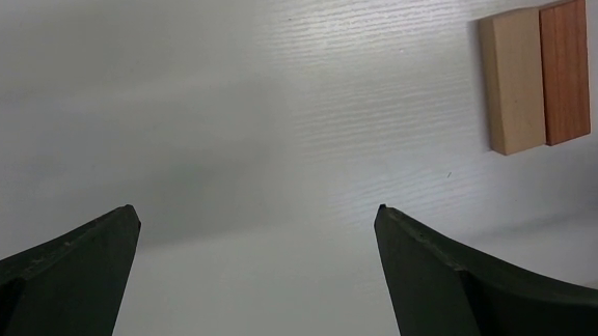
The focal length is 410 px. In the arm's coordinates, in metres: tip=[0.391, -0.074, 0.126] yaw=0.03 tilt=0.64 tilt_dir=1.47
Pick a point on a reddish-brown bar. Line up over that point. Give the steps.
Reddish-brown bar: at (563, 19)
Where the gripper would land: (244, 150)
Gap right in the image: about 0.194 m
Gap up in the image: about 0.079 m
Image right, in the arm's axes = (cos(yaw), sin(yaw)) = (cos(0.03), sin(0.03)) = (1.000, 0.030)
Image up, in the arm's axes = (-sin(yaw), cos(yaw)) = (-0.030, 1.000)
Move = gap right * image right + gap up * image up = 0.194 * (1.000, 0.030) + 0.079 * (-0.030, 1.000) = (0.192, 0.085) m
Goal = tip + move = (0.391, -0.074) + (0.192, 0.085) = (0.583, 0.011) m
Length of the move = sqrt(0.192^2 + 0.085^2) = 0.210 m
Lined up to begin with (within 0.02 m)? 0.210 >= 0.02, so no
